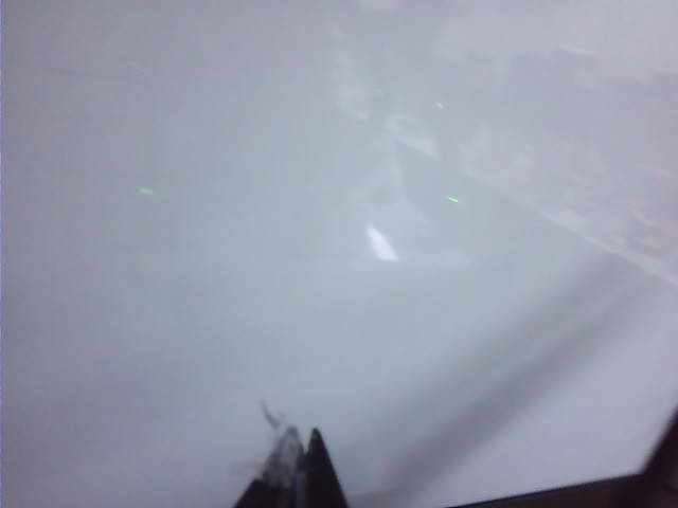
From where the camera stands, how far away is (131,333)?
0.364 metres

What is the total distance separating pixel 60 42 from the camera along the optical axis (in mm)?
336

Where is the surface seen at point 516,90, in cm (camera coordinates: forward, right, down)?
(38.0, 13.2, -13.0)

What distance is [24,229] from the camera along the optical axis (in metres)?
0.335

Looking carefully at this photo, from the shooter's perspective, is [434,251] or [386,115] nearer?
[386,115]

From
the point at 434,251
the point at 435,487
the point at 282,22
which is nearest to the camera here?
the point at 282,22

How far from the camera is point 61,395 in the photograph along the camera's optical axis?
370 mm

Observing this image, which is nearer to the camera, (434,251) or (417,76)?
(417,76)

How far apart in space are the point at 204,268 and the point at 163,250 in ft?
0.105

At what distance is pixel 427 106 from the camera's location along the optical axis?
364 mm

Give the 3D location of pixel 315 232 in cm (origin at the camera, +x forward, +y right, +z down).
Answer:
(37.2, -2.6, -1.8)

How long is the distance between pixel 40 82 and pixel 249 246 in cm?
18.4

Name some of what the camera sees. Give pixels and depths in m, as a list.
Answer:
- whiteboard (212, 265): 0.365 m

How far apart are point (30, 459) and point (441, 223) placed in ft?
1.258

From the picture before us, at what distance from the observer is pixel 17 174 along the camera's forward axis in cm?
34.7

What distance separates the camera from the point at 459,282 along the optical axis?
0.426 meters

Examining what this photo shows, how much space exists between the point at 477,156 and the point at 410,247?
0.090 m

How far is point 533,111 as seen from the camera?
38.9 cm
